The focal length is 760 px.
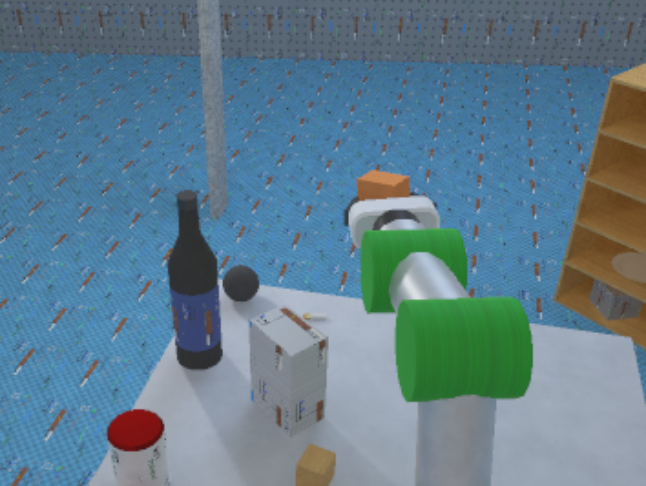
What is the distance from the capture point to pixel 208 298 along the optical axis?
1145 millimetres

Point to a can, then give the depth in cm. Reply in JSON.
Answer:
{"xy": [139, 455], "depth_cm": 92.7}

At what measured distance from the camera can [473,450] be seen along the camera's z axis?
0.745m

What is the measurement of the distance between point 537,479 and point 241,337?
1.707 feet

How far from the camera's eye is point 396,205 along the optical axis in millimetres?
1046

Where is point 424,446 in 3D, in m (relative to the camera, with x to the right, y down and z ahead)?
(0.102, 0.206, 0.763)

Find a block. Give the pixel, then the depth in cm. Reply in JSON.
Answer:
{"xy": [314, 470], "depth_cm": 98.8}

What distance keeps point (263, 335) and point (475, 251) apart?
6.055 ft

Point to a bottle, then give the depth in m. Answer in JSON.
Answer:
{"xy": [194, 291], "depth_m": 1.126}

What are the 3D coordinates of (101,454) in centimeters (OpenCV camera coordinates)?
(-57.4, 54.6, 189.7)

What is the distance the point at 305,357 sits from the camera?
103.2 centimetres

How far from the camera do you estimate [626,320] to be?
8.030ft

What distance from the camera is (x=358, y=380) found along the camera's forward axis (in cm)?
120.3

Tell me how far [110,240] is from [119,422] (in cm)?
191.0

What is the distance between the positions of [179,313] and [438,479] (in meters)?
0.537

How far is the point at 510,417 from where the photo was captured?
3.766 feet

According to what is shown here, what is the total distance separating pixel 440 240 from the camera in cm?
90.0

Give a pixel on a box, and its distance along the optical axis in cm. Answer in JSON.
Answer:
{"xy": [289, 368], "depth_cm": 102.6}
